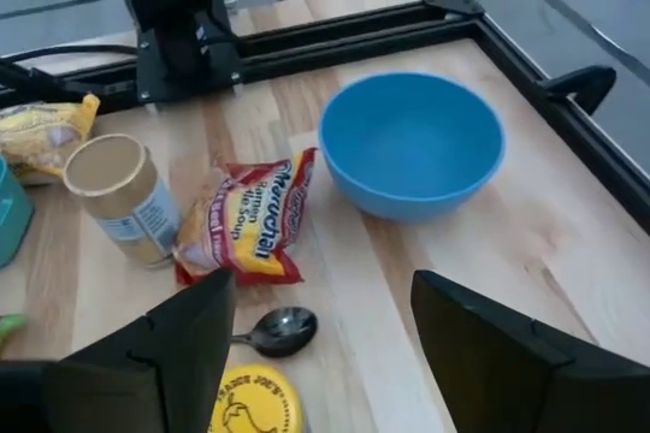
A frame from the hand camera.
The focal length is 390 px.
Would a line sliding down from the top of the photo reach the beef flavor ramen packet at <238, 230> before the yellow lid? yes
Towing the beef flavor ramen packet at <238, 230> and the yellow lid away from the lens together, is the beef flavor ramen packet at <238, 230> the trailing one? no
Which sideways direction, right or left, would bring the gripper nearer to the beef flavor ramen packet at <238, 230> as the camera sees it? left
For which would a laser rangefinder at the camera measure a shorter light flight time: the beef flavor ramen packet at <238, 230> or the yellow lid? the yellow lid
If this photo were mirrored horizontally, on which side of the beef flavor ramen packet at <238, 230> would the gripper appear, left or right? left
